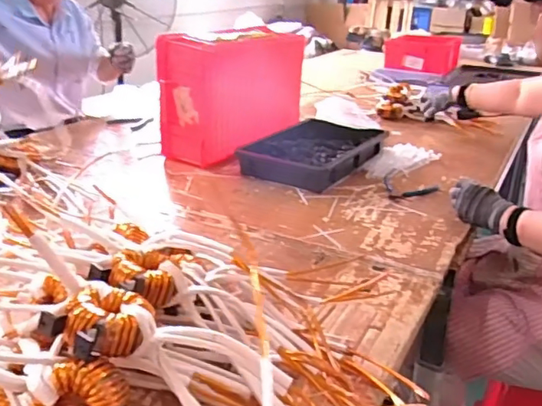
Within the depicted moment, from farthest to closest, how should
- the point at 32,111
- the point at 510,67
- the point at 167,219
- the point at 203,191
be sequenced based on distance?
the point at 510,67, the point at 32,111, the point at 203,191, the point at 167,219

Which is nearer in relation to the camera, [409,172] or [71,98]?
[409,172]

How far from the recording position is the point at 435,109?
60.04 inches

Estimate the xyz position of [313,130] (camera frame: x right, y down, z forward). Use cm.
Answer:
(11.1, -19.0, 139.5)

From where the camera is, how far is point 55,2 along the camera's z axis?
58.82 inches

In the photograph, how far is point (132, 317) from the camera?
48.2cm

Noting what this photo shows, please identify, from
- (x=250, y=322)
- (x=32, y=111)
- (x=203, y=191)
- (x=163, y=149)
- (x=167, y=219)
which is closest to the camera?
(x=250, y=322)

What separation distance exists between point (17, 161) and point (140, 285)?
2.364 feet

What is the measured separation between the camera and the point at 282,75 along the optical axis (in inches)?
53.02

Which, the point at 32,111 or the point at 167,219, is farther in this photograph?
the point at 32,111

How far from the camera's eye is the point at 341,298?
75.8 centimetres

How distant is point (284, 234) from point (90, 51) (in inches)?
42.09

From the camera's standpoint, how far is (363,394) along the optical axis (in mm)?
566

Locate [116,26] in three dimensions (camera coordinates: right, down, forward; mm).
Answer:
(-756, -869, 2660)

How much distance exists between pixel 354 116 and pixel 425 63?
1044mm

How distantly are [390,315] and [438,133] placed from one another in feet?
3.06

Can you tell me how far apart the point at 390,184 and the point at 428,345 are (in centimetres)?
35.3

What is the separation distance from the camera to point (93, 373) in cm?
45.2

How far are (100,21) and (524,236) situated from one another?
2292 mm

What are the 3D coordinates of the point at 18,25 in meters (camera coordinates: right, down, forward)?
(-0.671, -0.472, 1.450)

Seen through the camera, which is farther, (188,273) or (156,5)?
(156,5)

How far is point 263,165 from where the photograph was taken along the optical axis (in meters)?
1.17

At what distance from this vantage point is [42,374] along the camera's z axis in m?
0.46
